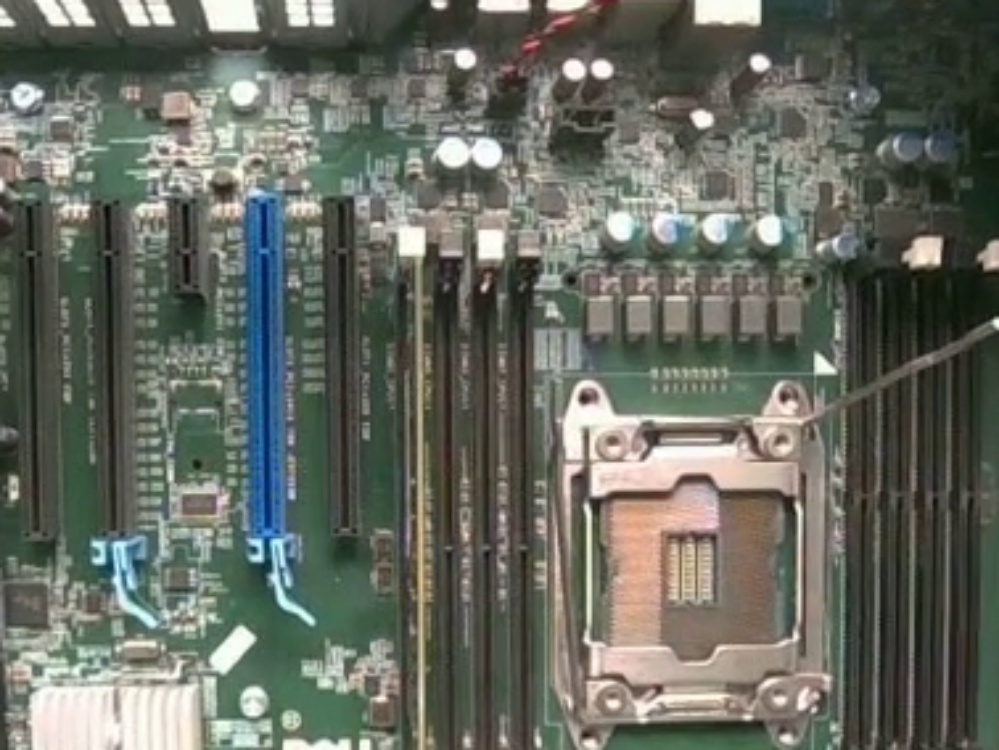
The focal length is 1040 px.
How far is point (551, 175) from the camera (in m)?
0.287
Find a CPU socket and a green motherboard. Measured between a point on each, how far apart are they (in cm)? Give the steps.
CPU socket: at (688, 529), depth ≈ 28.9 cm
Green motherboard: at (342, 716), depth ≈ 29.1 cm
Difference across the image ≈ 11.0 cm
Depth difference = 29.1 − 28.9 = 0.2 cm
Straight-line distance = √(difference across the image² + depth difference²) = √(11.0² + 0.2²) = 11.0 cm
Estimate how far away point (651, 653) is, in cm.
28.8
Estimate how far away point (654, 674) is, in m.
0.288
